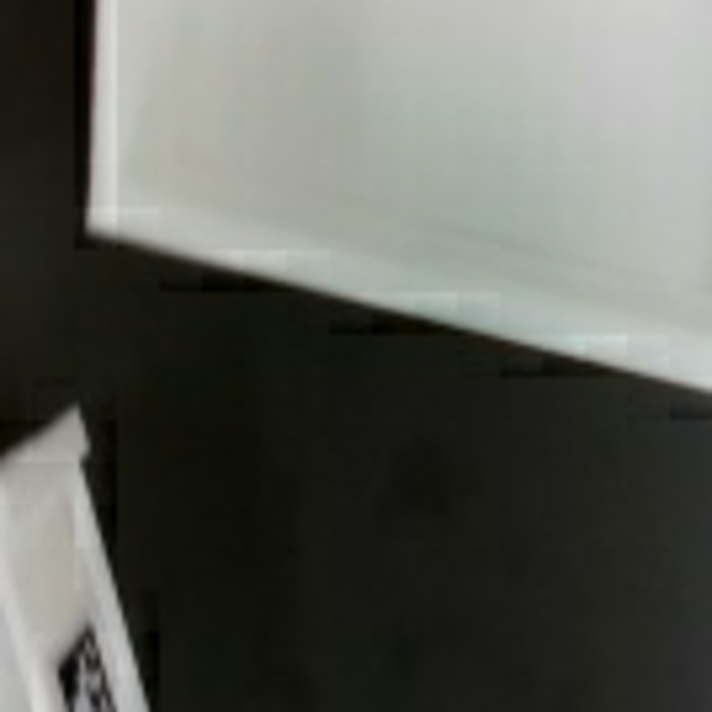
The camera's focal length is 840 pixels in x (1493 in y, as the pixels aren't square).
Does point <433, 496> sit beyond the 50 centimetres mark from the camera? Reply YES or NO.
NO
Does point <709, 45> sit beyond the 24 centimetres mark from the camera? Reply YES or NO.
NO
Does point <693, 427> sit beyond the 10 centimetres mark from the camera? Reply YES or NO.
YES
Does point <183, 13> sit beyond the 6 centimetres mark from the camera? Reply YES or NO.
YES
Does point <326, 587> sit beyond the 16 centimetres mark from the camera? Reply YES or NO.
YES
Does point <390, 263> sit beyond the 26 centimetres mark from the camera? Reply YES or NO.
NO
